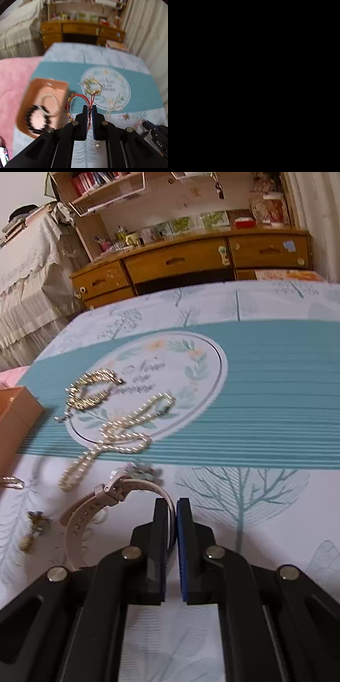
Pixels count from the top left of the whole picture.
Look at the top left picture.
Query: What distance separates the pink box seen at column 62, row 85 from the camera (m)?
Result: 0.243 m.
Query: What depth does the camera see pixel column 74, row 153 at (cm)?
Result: 14.9 cm.
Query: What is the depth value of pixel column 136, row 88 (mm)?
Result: 301 mm.
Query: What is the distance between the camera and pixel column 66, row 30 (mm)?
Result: 872 mm.
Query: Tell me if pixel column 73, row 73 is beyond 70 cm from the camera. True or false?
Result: False.
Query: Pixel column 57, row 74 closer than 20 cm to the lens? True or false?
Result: False.
